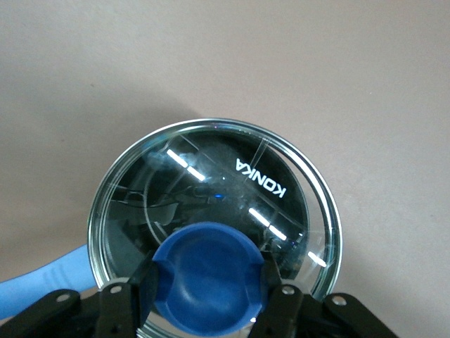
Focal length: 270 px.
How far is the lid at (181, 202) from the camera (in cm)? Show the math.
Real size ≈ 15.9 cm
Edges: (95, 198), (337, 212)
Size in pixels = √((337 - 95)² + (212 - 198)²) = 242 px
Distance = focal length × real size / size in pixels = 270 × 15.9 / 242 = 17.7 cm
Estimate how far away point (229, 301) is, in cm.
13.9
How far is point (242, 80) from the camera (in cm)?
28.9
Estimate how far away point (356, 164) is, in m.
0.301
